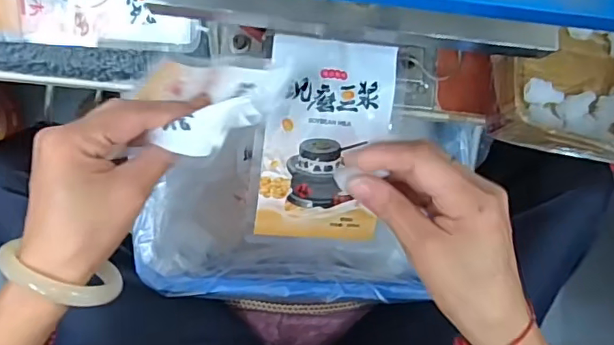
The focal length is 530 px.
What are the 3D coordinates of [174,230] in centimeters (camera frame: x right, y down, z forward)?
(-14.4, 6.2, 57.0)

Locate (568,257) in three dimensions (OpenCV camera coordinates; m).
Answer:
(0.304, 0.098, 0.614)

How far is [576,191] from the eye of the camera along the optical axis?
1.976ft

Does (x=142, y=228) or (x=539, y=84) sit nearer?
(x=539, y=84)

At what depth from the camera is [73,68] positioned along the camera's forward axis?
1.391 ft

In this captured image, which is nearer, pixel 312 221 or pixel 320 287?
pixel 312 221

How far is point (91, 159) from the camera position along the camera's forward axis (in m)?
0.289

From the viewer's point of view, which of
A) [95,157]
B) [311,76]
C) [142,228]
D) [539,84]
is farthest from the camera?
[142,228]

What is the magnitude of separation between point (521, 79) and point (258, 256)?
15.26 inches

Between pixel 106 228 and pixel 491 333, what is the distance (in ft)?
0.735

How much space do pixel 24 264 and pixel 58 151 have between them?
0.067 m

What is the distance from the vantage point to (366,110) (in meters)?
0.389

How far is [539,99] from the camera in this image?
440mm

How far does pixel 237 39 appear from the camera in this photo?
423 millimetres

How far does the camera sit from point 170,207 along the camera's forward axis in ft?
1.856

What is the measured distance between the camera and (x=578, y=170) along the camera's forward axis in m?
0.595

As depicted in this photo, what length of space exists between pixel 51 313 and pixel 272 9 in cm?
21.4

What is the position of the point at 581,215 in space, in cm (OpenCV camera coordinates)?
(31.7, 5.0, 61.0)

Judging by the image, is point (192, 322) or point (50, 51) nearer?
point (50, 51)

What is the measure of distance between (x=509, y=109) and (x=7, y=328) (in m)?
0.368

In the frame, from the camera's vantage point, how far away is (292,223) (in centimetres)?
39.8

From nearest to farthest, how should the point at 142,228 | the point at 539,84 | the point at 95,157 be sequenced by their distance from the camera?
the point at 95,157 < the point at 539,84 < the point at 142,228

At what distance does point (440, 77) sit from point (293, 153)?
162mm
